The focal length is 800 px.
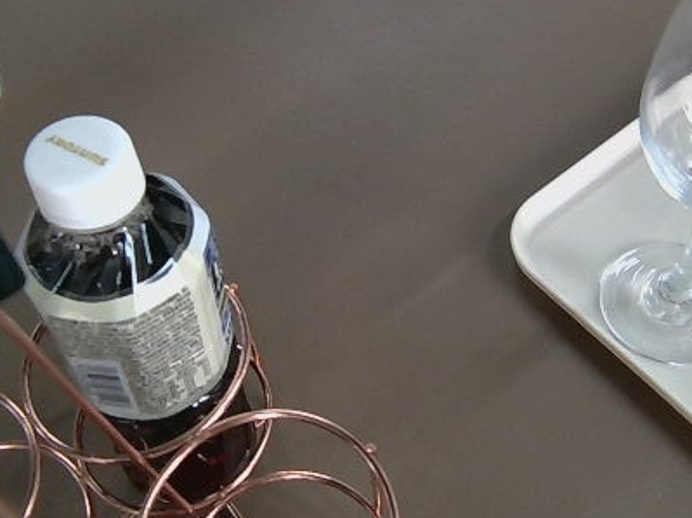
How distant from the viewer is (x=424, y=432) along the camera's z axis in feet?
1.280

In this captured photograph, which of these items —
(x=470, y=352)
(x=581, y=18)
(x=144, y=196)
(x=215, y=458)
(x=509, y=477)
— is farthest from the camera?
(x=581, y=18)

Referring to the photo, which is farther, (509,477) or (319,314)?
(319,314)

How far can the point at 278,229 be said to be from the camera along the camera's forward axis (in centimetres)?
46.6

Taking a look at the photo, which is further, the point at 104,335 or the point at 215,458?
the point at 215,458

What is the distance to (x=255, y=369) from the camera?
39.7 centimetres

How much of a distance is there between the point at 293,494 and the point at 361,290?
115mm

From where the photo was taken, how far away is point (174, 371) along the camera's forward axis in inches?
10.81

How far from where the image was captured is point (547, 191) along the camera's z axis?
1.452 ft

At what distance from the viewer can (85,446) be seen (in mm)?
408

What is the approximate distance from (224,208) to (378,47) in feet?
0.512

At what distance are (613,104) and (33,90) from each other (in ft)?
1.261

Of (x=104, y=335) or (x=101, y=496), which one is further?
(x=101, y=496)

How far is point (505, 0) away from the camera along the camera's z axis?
1.779 feet

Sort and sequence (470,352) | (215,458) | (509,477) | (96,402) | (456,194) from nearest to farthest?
(96,402) < (215,458) < (509,477) < (470,352) < (456,194)

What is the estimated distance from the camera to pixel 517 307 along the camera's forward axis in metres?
0.419

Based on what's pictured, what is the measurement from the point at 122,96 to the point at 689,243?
1.203 feet

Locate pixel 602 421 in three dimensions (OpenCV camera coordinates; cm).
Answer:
(12.2, 7.7, 38.2)

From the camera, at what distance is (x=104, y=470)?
1.308 ft

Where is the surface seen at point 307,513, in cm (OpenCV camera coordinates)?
(-1.8, 11.9, 37.6)

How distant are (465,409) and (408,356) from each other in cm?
4.1

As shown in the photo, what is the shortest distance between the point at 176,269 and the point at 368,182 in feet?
0.800

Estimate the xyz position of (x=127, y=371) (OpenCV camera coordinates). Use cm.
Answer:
(-7.2, 3.7, 26.5)
